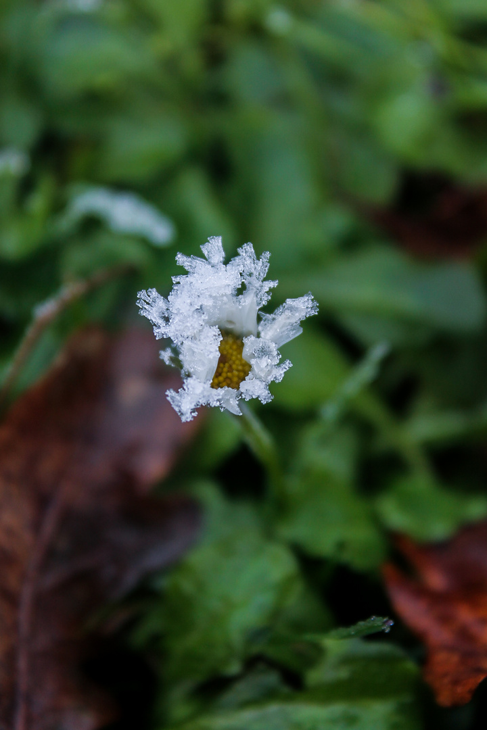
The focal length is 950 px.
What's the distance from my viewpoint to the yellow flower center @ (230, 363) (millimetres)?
99 mm
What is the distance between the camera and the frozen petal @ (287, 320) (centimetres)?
9.8 cm
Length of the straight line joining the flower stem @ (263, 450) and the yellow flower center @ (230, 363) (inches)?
0.8 in
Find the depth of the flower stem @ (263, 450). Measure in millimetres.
114 mm
